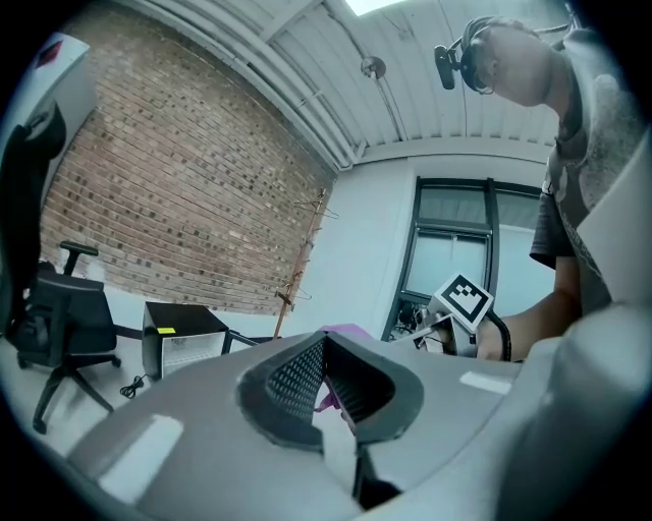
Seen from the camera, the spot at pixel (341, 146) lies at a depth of 155 centimeters.
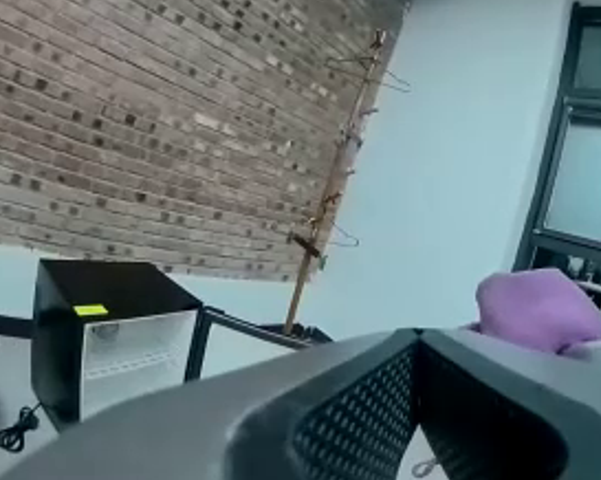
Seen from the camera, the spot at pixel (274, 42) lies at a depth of 153 centimeters.
